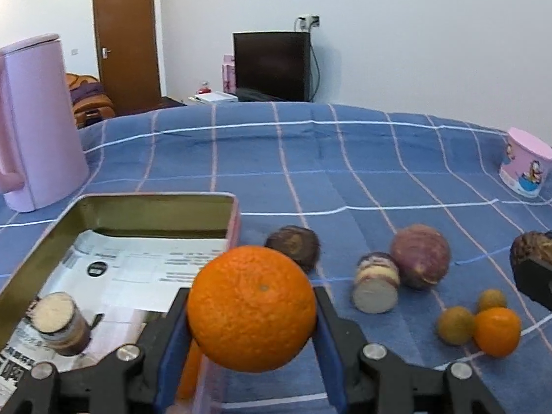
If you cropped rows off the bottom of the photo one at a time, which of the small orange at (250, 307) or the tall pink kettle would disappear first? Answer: the small orange
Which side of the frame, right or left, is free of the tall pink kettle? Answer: right
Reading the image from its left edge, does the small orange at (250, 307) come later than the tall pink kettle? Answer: yes
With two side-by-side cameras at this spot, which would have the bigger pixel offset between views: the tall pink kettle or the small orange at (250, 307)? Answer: the small orange
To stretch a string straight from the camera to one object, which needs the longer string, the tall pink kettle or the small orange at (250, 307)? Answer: the tall pink kettle
